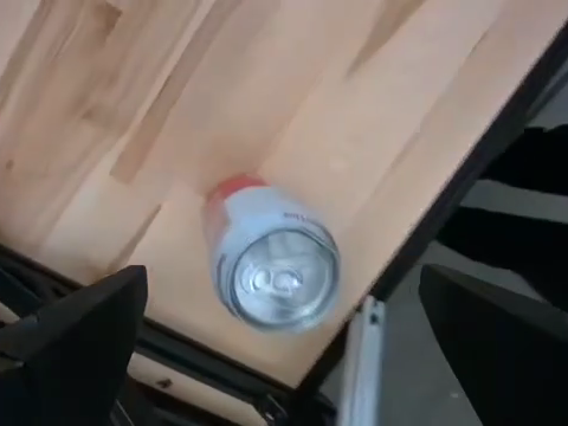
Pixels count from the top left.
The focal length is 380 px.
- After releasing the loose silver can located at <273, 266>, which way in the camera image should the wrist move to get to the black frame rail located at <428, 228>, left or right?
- Right
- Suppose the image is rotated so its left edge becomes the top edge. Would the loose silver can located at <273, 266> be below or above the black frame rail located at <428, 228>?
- Above
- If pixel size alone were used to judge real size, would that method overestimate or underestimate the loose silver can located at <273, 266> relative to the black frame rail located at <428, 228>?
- Overestimate
